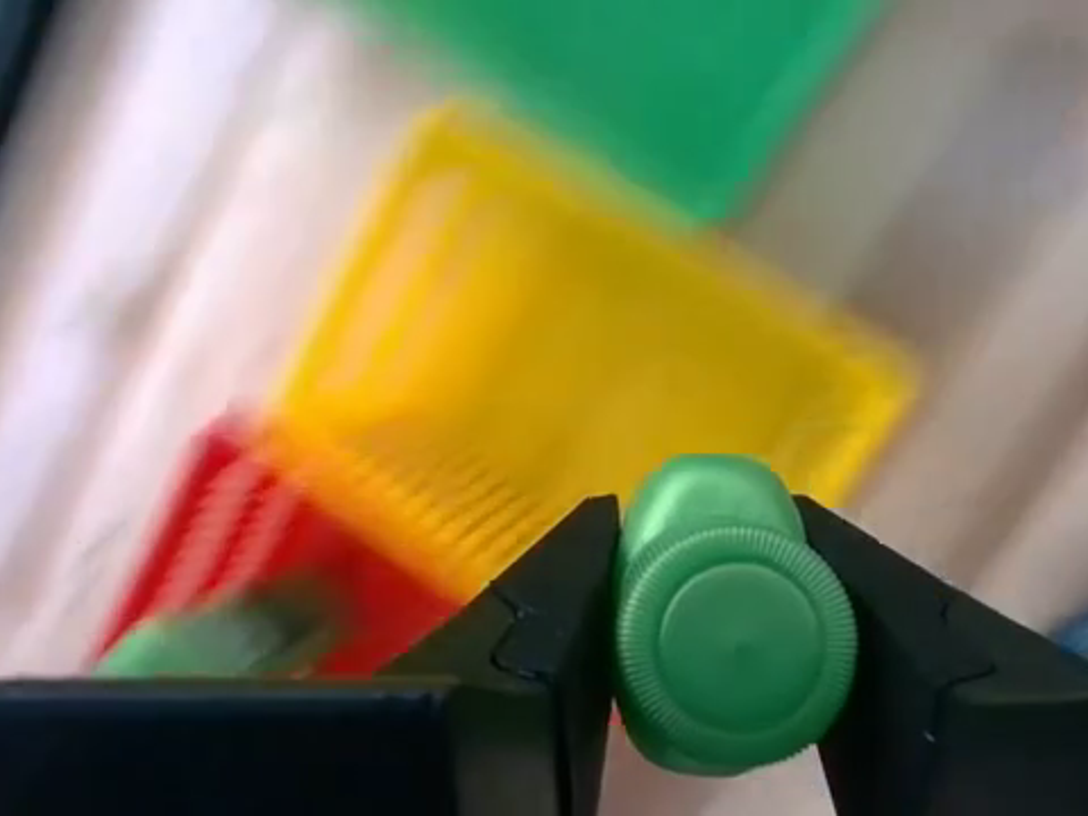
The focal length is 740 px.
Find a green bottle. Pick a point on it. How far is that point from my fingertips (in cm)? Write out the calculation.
Where the fingertips would meet: pixel (699, 543), depth: about 11.0 cm
Green bottle: pixel (733, 613), depth: about 6.7 cm
Ahead = object depth - fingertip depth = 6.7 - 11.0 = -4.3 cm
Right of the fingertips: about -0.1 cm
Down from the fingertips: about -0.1 cm
Straight-line distance = sqrt(ahead^2 + right^2 + down^2) = sqrt((-4.3)^2 + (-0.1)^2 + (-0.1)^2) = 4.3 cm
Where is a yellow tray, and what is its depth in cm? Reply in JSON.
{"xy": [551, 343], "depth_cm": 25.5}
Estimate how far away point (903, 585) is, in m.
0.076
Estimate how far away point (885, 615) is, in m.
0.071
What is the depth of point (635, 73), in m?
0.243
